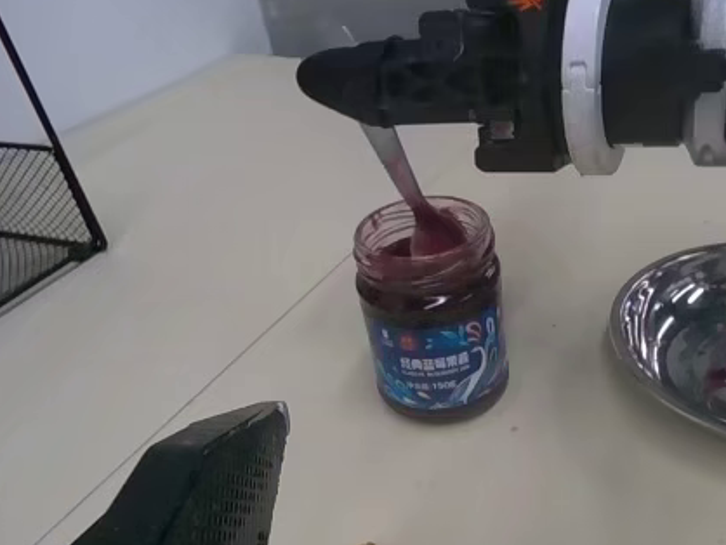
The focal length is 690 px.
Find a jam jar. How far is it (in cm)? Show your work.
Location: (429, 306)
Edges: (366, 315), (499, 303)
Apparent size = sqrt((499 - 366)**2 + (315 - 303)**2) = 134 px
Real size ~ 4.9 cm
Distance = focal length * real size / apparent size = 690 * 4.9 / 134 = 25.2 cm
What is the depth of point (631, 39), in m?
0.185
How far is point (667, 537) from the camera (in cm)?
22.8
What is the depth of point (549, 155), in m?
0.215
